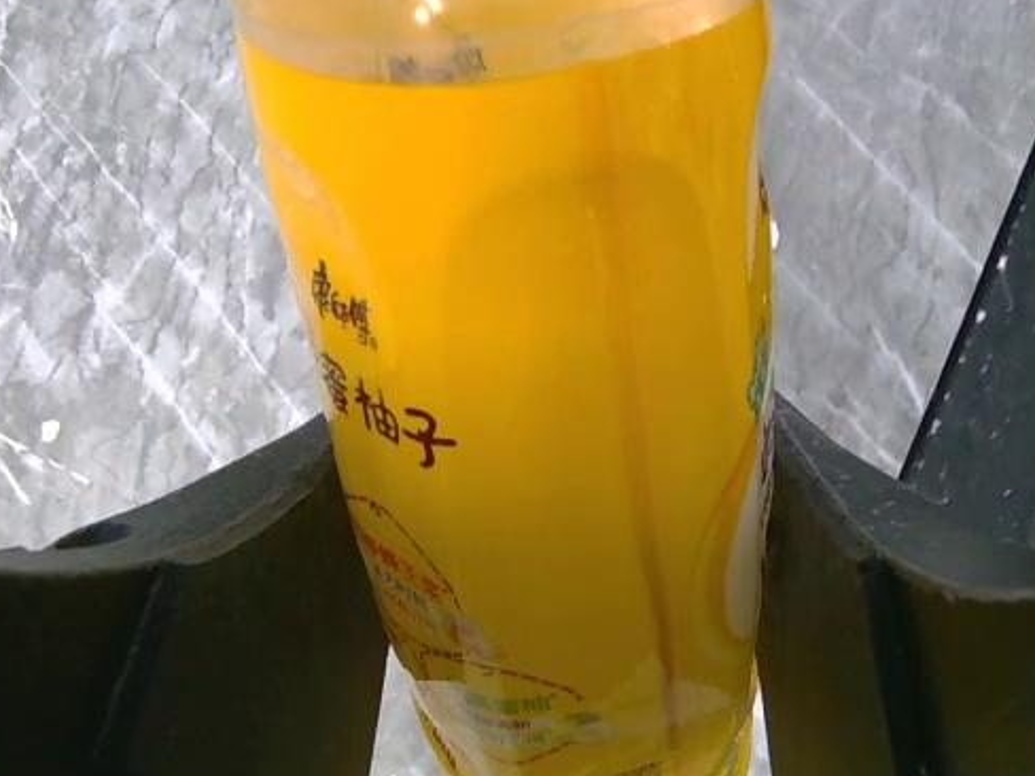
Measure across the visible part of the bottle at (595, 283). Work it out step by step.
True size ≈ 4.4 cm
Opposite edges: (295, 289), (767, 281)
Size in the image = √((767 - 295)² + (289 - 281)²) = 472 px
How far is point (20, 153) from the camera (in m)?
0.282
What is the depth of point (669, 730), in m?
0.107
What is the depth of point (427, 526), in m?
0.079
